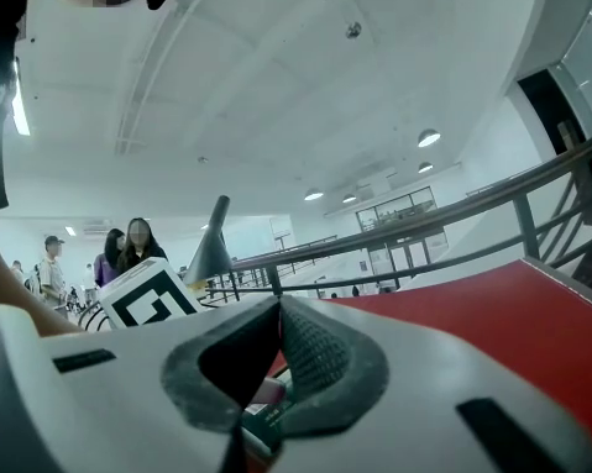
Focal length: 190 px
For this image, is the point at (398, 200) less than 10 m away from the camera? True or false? true
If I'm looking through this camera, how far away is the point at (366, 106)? That's 3.61 m.
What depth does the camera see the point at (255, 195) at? Estimated at 5.03 m.
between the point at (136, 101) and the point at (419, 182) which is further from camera The point at (419, 182), by depth.
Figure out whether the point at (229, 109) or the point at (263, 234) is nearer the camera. The point at (229, 109) is closer to the camera.
